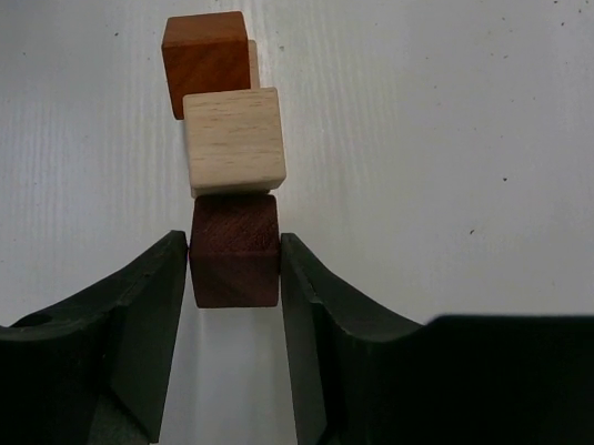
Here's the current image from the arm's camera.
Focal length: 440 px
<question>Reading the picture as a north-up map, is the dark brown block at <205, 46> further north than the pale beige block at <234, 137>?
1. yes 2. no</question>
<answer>1. yes</answer>
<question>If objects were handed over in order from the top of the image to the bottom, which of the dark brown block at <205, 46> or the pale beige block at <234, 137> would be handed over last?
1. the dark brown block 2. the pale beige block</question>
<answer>2. the pale beige block</answer>
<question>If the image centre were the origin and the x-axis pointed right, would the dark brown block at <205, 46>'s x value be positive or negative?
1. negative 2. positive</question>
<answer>1. negative</answer>
